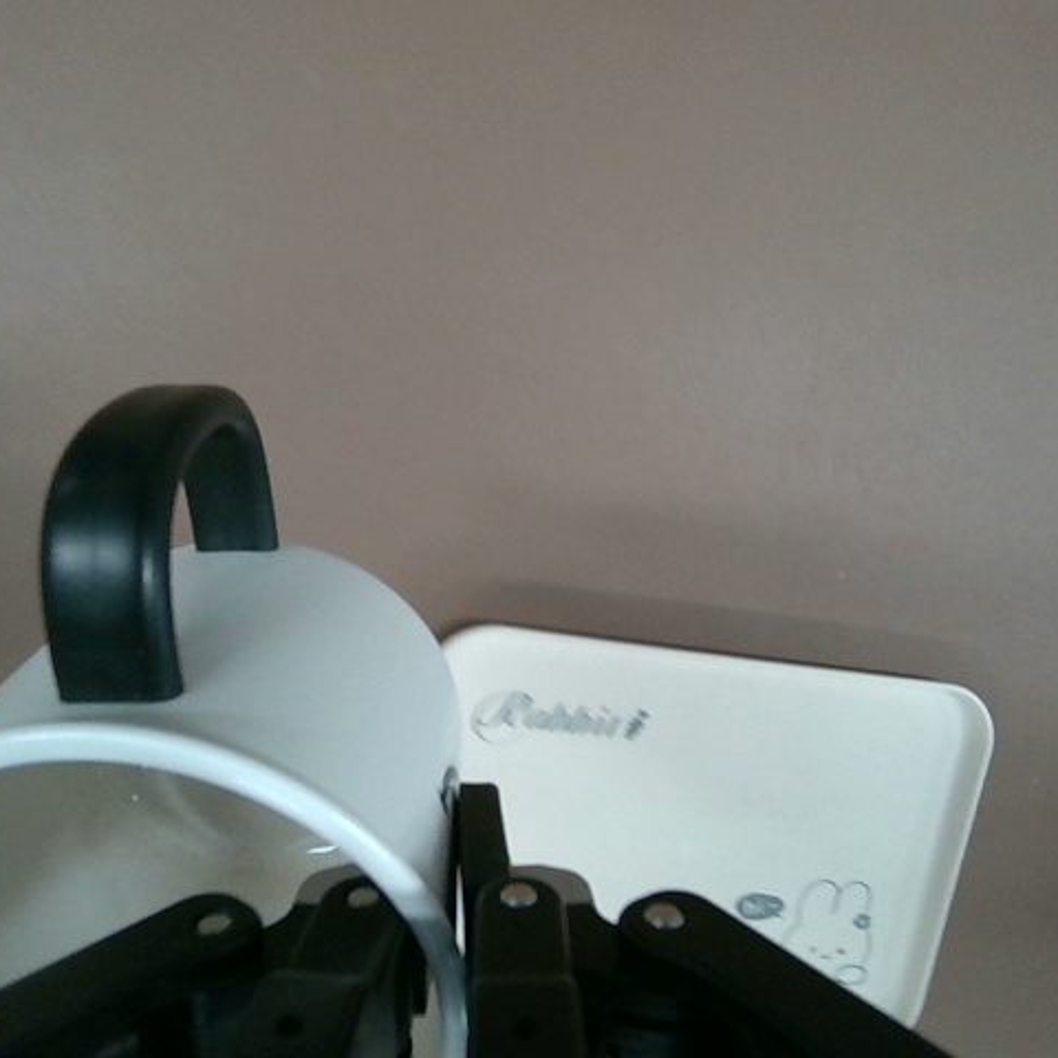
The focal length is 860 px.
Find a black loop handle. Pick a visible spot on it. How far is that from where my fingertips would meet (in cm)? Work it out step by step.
Where the fingertips would meet: pixel (453, 861), depth ≈ 16.4 cm
Black loop handle: pixel (159, 439), depth ≈ 11.2 cm
Ahead = object depth - fingertip depth = 11.2 - 16.4 = -5.2 cm
Right of the fingertips ≈ -3.5 cm
Down from the fingertips ≈ -7.5 cm
Distance = √(ahead² + right² + down²) = √((-5.2)² + (-3.5)² + (-7.5)²) = 9.8 cm
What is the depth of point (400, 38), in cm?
36.6
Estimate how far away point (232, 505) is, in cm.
15.7
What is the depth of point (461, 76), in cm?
37.1
